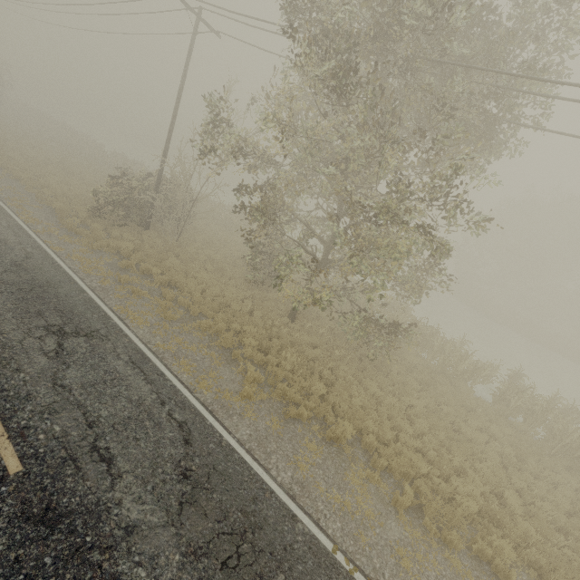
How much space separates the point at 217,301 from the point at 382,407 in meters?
8.39

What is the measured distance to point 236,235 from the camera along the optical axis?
25672 millimetres

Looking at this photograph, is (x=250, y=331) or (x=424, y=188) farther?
(x=250, y=331)

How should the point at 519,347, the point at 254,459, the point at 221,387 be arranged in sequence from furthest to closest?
the point at 519,347 → the point at 221,387 → the point at 254,459

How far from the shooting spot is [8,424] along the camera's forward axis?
579 cm

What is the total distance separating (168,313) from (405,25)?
11530mm

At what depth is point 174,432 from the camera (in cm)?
698

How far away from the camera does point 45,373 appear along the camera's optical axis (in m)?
7.07

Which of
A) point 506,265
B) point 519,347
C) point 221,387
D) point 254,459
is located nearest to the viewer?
point 254,459

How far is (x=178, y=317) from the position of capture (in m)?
11.6

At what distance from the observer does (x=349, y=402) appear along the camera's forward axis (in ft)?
33.9

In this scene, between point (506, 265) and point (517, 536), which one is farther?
point (506, 265)

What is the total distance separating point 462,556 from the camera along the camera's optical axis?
7.05 metres

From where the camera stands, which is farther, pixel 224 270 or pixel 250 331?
pixel 224 270

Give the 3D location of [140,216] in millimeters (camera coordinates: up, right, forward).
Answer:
(4620, -9325, 18141)

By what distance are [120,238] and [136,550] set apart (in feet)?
48.5

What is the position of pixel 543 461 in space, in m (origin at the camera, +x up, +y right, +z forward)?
(-6.97, 10.28, 11.77)

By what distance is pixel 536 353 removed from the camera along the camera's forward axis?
2834 cm

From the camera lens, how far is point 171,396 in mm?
7922
